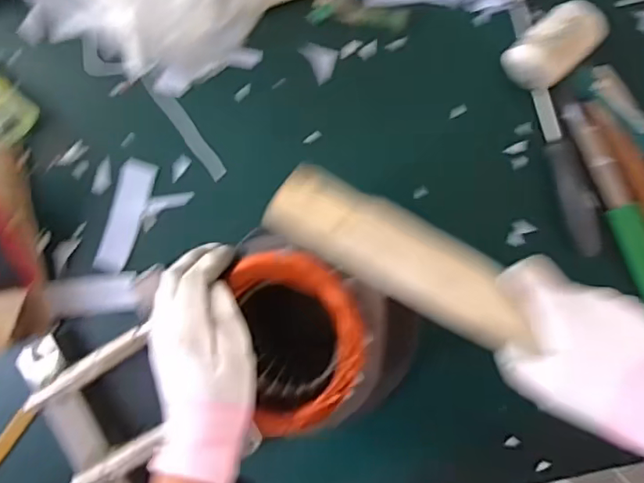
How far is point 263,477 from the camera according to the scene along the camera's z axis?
21.46 inches

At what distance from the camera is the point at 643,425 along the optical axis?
0.329 meters

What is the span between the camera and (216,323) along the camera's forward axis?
38.3cm

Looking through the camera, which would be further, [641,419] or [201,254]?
[201,254]

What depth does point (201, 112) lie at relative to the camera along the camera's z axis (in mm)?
544

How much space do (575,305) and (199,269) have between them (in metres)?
0.249

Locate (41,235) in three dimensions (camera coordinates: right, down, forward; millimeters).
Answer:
(-299, -8, 569)

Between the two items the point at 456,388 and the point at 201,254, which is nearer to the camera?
the point at 201,254

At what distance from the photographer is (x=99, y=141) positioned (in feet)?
1.835

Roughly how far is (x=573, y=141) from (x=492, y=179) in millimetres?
79

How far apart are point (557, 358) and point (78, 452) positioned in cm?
45.5

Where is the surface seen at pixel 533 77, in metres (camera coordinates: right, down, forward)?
(0.183, -0.144, 0.465)

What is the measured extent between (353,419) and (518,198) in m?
0.263

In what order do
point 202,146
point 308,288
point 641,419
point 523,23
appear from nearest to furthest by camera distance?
point 641,419, point 308,288, point 523,23, point 202,146

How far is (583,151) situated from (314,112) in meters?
0.254

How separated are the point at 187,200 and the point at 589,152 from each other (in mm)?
388

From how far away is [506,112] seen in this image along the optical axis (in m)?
0.508

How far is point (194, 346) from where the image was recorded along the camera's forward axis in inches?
14.79

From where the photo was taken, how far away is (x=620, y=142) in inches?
19.15

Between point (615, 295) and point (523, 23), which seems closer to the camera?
point (615, 295)

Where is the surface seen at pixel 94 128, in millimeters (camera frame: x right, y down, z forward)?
(-243, -121, 558)

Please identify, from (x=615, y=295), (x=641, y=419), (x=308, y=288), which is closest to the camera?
(x=641, y=419)

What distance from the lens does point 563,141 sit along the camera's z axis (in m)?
0.499
